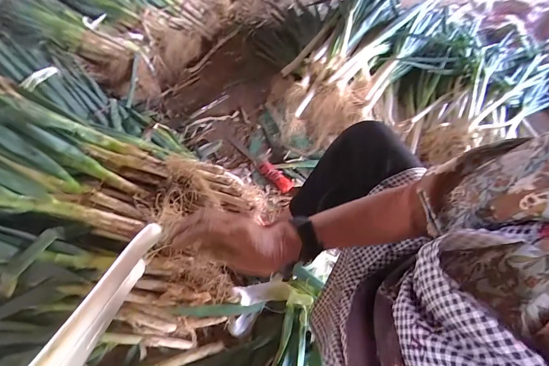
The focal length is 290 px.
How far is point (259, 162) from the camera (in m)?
1.109
